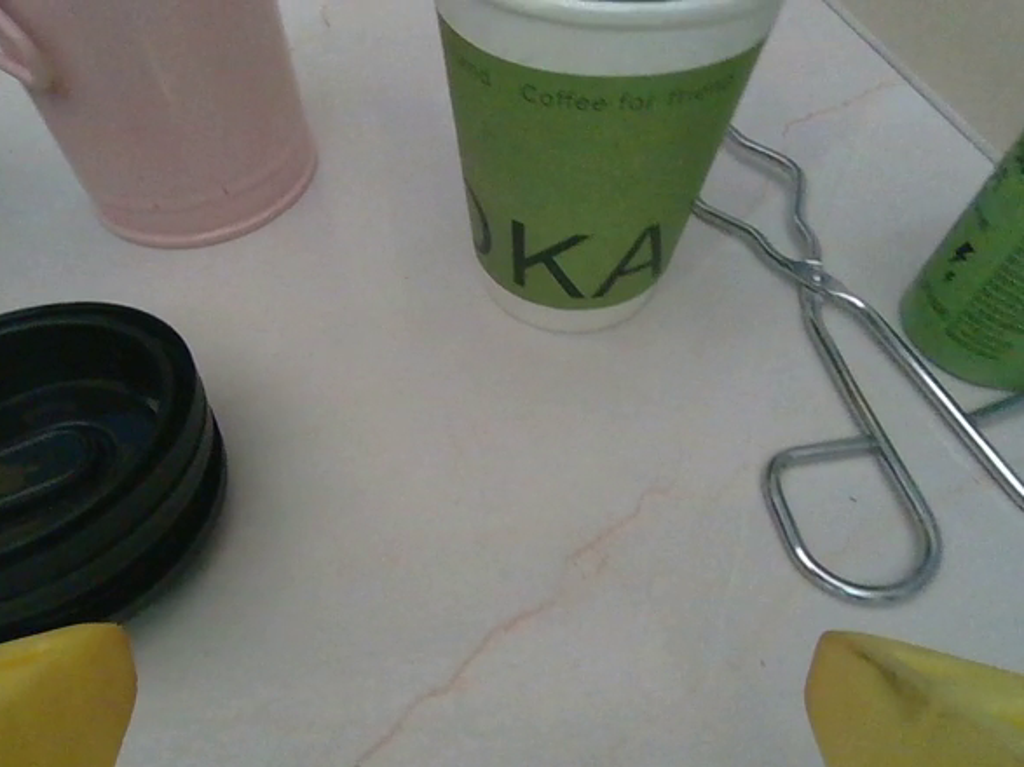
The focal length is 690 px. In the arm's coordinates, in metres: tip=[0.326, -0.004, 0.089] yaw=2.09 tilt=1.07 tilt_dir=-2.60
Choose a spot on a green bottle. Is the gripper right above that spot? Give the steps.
Green bottle: pixel (963, 305)
Spot straight below the gripper: (480, 752)
Offset right in the image ≈ 0.141 m
Offset up in the image ≈ 0.113 m
Image right, in the arm's axes = (cos(yaw), sin(yaw)) = (cos(2.09), sin(2.09)) = (-0.496, 0.868)
Image up, in the arm's axes = (-sin(yaw), cos(yaw)) = (-0.868, -0.496)
Move = offset right × image right + offset up × image up = 0.141 × (-0.496, 0.868) + 0.113 × (-0.868, -0.496) = (-0.168, 0.066) m
New position = tip + move = (0.326, -0.004) + (-0.168, 0.066) = (0.158, 0.062) m
Distance to move = √((-0.168)² + 0.066²) = 0.180 m
Lined up (within 0.02 m)? 0.180 ≥ 0.02, so no
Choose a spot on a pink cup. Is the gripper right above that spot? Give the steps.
Pink cup: pixel (170, 105)
Spot straight below the gripper: (480, 752)
Offset right in the image ≈ -0.093 m
Offset up in the image ≈ 0.173 m
Image right, in the arm's axes = (cos(yaw), sin(yaw)) = (cos(2.09), sin(2.09)) = (-0.496, 0.868)
Image up, in the arm's axes = (-sin(yaw), cos(yaw)) = (-0.868, -0.496)
Move = offset right × image right + offset up × image up = -0.093 × (-0.496, 0.868) + 0.173 × (-0.868, -0.496) = (-0.104, -0.167) m
New position = tip + move = (0.326, -0.004) + (-0.104, -0.167) = (0.222, -0.171) m
Distance to move = √((-0.104)² + (-0.167)²) = 0.197 m
Lined up (within 0.02 m)? 0.197 ≥ 0.02, so no
